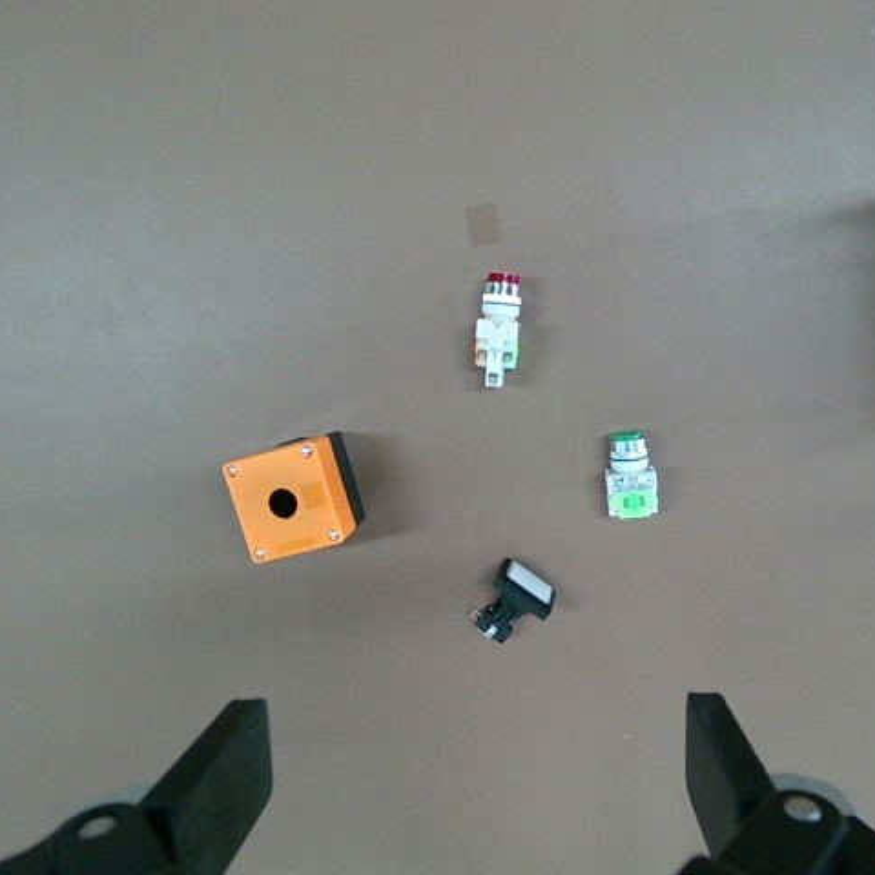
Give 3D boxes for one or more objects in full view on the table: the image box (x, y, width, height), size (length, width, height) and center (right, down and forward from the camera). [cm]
orange box: [222, 432, 143, 131]; [8.0, 7.8, 6.4]; [-10.0, 4.1, 55.2] cm

